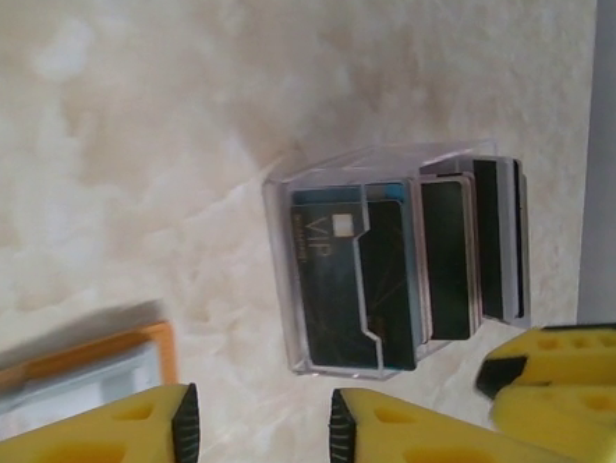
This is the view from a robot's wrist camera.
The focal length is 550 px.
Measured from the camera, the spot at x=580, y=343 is 22.1 centimetres away.
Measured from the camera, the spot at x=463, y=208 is 27.5 centimetres away.
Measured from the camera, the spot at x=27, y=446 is 6.7 centimetres away.
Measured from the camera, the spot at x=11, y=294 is 18.2 centimetres away.
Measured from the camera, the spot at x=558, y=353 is 21.2 centimetres away.
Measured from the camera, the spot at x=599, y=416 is 17.3 centimetres away.
